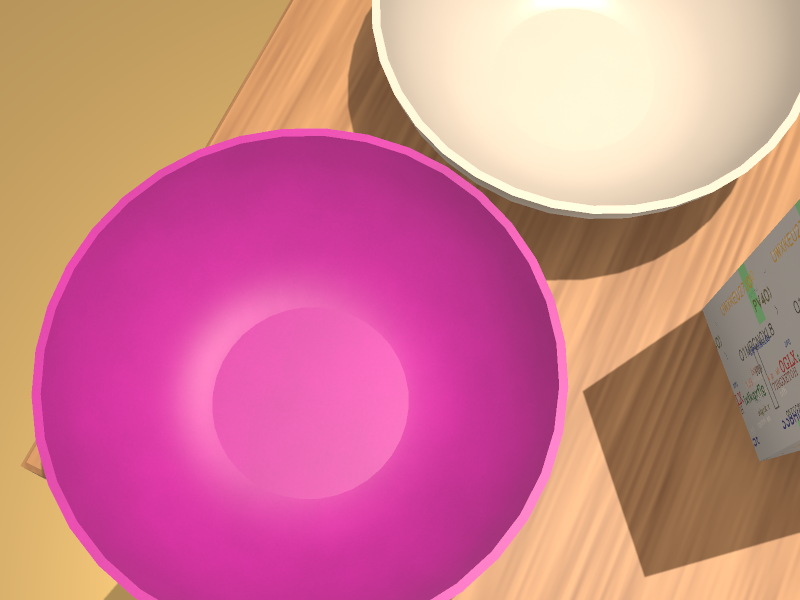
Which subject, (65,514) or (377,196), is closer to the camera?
(65,514)

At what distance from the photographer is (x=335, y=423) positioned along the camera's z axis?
40.2cm

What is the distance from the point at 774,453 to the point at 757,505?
0.023 metres

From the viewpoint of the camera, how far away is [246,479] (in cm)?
39.5

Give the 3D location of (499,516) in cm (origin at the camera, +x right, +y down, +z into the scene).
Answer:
(3.2, 7.1, 35.7)

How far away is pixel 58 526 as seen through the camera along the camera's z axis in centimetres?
120.2

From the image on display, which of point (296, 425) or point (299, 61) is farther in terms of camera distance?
point (299, 61)

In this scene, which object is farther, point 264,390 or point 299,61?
point 299,61

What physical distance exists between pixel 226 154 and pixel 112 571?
5.76 inches

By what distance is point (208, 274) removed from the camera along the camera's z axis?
0.409 meters

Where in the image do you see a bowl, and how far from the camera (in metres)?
(300, 376), 0.407 metres

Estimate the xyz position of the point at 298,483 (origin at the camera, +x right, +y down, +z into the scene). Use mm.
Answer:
(-37, 66, 395)

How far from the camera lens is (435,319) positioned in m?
0.408

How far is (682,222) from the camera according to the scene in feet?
1.419

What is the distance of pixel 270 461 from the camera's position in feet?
1.302

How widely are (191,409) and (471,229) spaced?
12.1cm

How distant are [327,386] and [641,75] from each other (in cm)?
18.1

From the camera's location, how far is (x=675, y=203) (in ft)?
1.230
